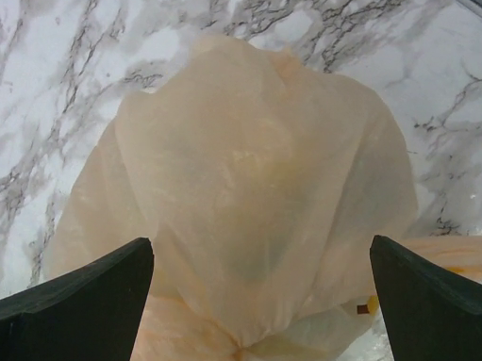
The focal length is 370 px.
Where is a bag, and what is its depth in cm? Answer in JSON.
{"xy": [261, 171], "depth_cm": 15.8}
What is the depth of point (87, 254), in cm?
20.5
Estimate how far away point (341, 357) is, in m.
0.30
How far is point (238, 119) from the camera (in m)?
0.16
